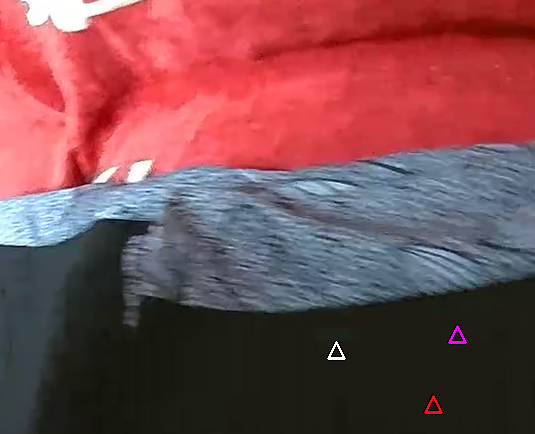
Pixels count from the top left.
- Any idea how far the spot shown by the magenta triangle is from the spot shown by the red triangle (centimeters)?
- 2.4 centimetres.
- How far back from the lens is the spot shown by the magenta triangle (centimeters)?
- 15.2 centimetres.
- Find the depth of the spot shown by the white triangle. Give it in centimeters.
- 16.7 centimetres.
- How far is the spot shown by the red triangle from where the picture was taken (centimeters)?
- 14.4 centimetres.
